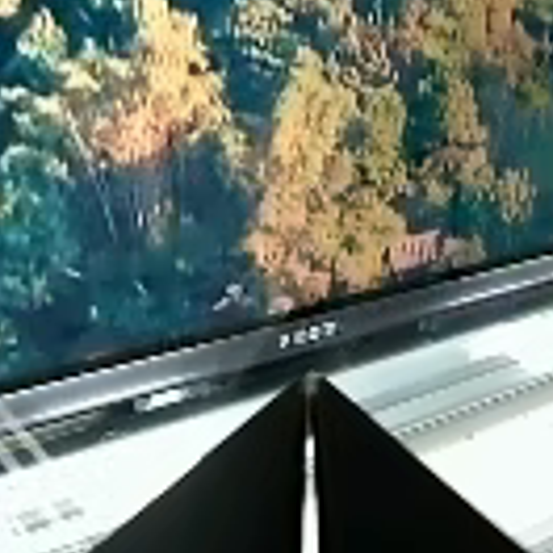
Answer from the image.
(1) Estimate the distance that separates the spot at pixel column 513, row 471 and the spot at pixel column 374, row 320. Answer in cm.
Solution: 12.1 cm.
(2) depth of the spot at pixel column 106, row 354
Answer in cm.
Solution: 31.7 cm.
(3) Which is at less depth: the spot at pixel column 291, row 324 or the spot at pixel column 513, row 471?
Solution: The spot at pixel column 291, row 324.
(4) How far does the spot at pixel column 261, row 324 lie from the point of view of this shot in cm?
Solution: 34.8 cm.
